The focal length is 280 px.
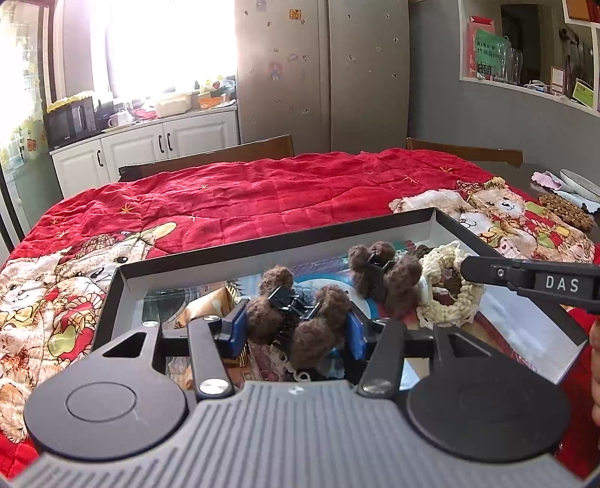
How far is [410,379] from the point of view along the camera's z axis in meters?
0.15

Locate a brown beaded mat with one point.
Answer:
(566, 210)

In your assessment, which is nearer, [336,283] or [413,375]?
[413,375]

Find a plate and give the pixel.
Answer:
[579, 180]

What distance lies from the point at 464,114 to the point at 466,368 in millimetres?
1376

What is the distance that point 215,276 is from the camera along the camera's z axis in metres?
0.23

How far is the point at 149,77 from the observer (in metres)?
1.64

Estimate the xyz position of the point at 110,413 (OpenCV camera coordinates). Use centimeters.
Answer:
(-4.1, 3.9, 4.2)

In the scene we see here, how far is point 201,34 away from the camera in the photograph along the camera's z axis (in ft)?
5.11

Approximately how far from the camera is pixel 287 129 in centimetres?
129.7

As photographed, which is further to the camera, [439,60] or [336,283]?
[439,60]

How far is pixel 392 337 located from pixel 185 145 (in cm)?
173.3

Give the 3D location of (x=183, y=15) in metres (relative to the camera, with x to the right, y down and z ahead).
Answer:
(-0.844, -1.645, 1.443)

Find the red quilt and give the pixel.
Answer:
[263, 195]

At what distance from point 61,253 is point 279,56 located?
1.22 meters

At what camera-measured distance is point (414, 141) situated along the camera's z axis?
670 mm

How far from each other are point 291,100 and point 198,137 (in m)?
0.65

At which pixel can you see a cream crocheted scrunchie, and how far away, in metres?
(450, 300), 0.193 metres

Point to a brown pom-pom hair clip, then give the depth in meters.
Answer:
(300,319), 0.131 meters

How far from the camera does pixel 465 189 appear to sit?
0.42 m

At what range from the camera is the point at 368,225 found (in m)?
0.26

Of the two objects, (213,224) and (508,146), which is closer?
(213,224)

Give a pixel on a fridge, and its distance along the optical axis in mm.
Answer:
(323, 71), 1181 mm
